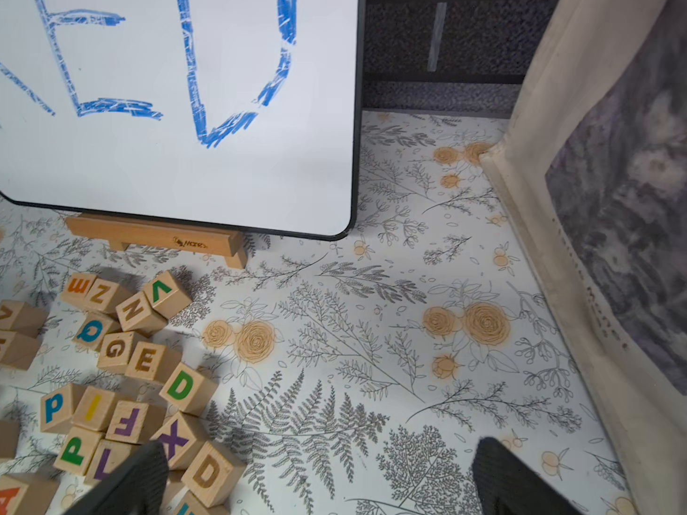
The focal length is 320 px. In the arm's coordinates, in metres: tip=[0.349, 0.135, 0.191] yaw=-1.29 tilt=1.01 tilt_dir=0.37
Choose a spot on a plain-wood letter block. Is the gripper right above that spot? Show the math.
Plain-wood letter block: pixel (22, 494)
Going straight down, the gripper lands at: (348, 472)
Gap right in the picture ≈ -0.250 m
Gap up in the picture ≈ -0.016 m
Picture right, in the arm's axes = (cos(yaw), sin(yaw)) = (cos(-1.29), sin(-1.29)) = (0.277, -0.961)
Picture up, in the arm's axes = (-sin(yaw), cos(yaw)) = (0.961, 0.277)
Move = gap right × picture right + gap up × picture up = -0.250 × (0.277, -0.961) + (-0.016) × (0.961, 0.277) = (-0.085, 0.236) m
Goal = tip + move = (0.349, 0.135) + (-0.085, 0.236) = (0.264, 0.371) m
Length of the move = √((-0.085)² + 0.236²) = 0.251 m
Lined up (within 0.02 m)? 0.251 ≥ 0.02, so no
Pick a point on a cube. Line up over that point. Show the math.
Cube: pixel (60, 402)
Going straight down, the gripper lands at: (348, 472)
Gap right in the picture ≈ -0.246 m
Gap up in the picture ≈ 0.046 m
Picture right, in the arm's axes = (cos(yaw), sin(yaw)) = (cos(-1.29), sin(-1.29)) = (0.277, -0.961)
Picture up, in the arm's axes = (-sin(yaw), cos(yaw)) = (0.961, 0.277)
Move = gap right × picture right + gap up × picture up = -0.246 × (0.277, -0.961) + 0.046 × (0.961, 0.277) = (-0.024, 0.249) m
Goal = tip + move = (0.349, 0.135) + (-0.024, 0.249) = (0.325, 0.384) m
Length of the move = √((-0.024)² + 0.249²) = 0.250 m
Lined up before the move (within 0.02 m)? 0.250 ≥ 0.02, so no
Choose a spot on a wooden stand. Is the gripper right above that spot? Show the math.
Wooden stand: pixel (122, 232)
Going straight down, the gripper lands at: (348, 472)
Gap right in the picture ≈ -0.219 m
Gap up in the picture ≈ 0.194 m
Picture right, in the arm's axes = (cos(yaw), sin(yaw)) = (cos(-1.29), sin(-1.29)) = (0.277, -0.961)
Picture up, in the arm's axes = (-sin(yaw), cos(yaw)) = (0.961, 0.277)
Move = gap right × picture right + gap up × picture up = -0.219 × (0.277, -0.961) + 0.194 × (0.961, 0.277) = (0.126, 0.264) m
Goal = tip + move = (0.349, 0.135) + (0.126, 0.264) = (0.475, 0.399) m
Length of the move = √(0.126² + 0.264²) = 0.293 m
Lined up (within 0.02 m)? 0.293 ≥ 0.02, so no
